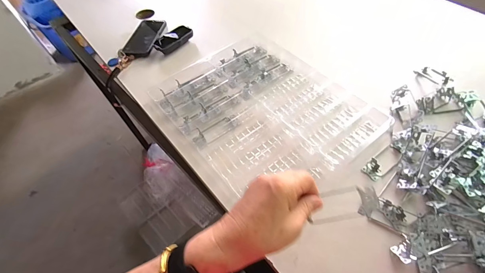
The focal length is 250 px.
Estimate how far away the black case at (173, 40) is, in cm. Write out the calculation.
Opposite edges: (157, 50), (190, 28)
Actual span across the line of sight ≈ 10.8 cm
Span in the image = sqrt((190 - 157)^2 + (50 - 28)^2) = 40 px
Depth = focal length * actual span / span in the image = 250 * 10.8 / 40 = 67.5 cm
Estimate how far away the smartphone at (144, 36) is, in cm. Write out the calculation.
Opposite edges: (161, 20), (135, 57)
Actual span across the line of sight ≈ 12.9 cm
Span in the image = sqrt((161 - 135)^2 + (57 - 20)^2) = 45 px
Depth = focal length * actual span / span in the image = 250 * 12.9 / 45 = 71.7 cm
